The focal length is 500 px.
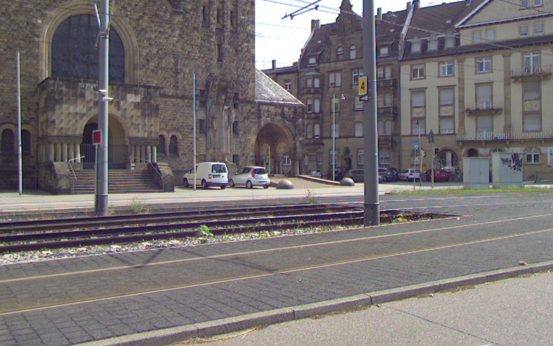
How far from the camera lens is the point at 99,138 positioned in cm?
1516

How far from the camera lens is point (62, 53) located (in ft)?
112

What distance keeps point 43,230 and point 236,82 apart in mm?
32497

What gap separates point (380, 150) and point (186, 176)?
39583 mm

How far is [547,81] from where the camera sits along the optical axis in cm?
6057

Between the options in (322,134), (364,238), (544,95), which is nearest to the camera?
(364,238)

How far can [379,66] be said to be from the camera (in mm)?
69812

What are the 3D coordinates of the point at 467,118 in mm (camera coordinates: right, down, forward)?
(23590, -6600, 64780)

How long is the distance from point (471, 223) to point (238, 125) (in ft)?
105

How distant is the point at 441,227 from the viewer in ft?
35.2

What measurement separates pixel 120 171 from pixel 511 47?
5078cm

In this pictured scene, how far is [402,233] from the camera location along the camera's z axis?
381 inches

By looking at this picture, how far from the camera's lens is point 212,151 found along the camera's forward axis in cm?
4040

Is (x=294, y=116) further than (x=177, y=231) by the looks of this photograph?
Yes

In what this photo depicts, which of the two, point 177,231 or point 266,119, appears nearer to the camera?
point 177,231

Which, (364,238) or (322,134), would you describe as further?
(322,134)

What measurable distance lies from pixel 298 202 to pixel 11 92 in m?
23.3

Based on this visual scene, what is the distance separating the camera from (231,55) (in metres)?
41.6

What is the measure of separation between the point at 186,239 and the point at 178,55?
30.9 m

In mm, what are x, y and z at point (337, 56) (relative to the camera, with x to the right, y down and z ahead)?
(8654, -16050, 72734)

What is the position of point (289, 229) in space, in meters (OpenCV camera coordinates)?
(0.26, 1.20, 11.25)

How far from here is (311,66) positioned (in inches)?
2944

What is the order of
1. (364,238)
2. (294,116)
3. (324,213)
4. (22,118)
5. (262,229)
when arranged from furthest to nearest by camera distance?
1. (294,116)
2. (22,118)
3. (324,213)
4. (262,229)
5. (364,238)
